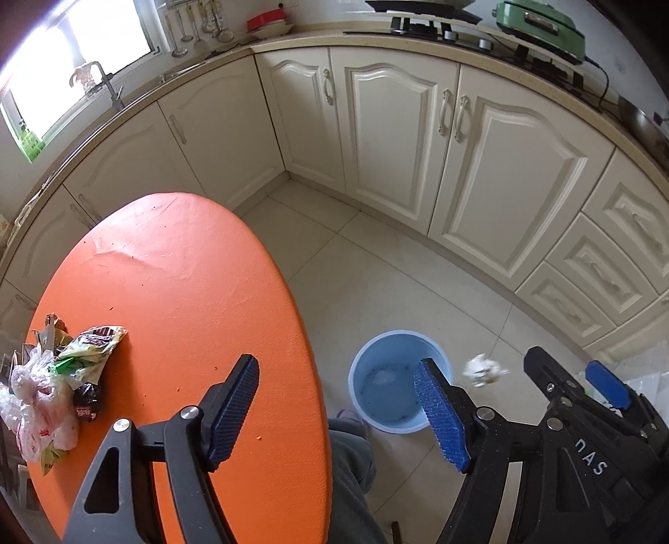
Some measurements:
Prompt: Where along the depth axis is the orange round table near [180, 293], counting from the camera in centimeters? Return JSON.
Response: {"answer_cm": 20}

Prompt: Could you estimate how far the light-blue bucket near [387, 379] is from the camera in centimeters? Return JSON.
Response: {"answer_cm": 74}

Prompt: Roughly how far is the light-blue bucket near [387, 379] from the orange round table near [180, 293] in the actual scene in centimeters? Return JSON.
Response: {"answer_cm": 67}

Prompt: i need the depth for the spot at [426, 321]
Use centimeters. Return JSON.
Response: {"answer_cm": 87}

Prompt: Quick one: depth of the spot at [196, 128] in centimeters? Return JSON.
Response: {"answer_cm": 76}

